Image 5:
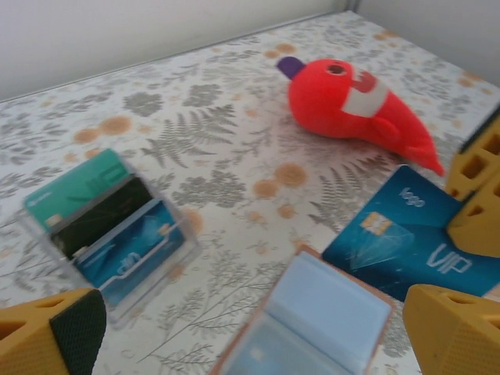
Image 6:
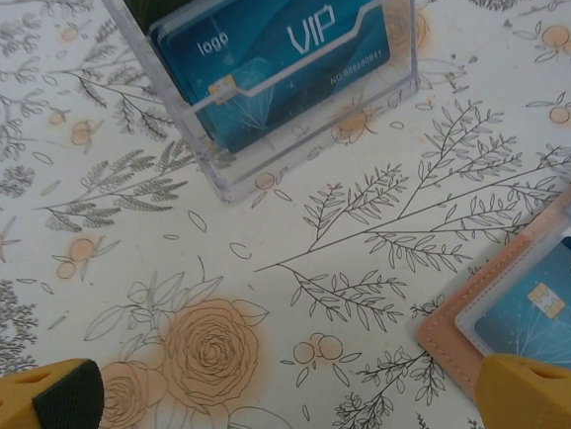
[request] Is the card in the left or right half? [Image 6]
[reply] right
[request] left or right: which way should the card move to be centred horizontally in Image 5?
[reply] right
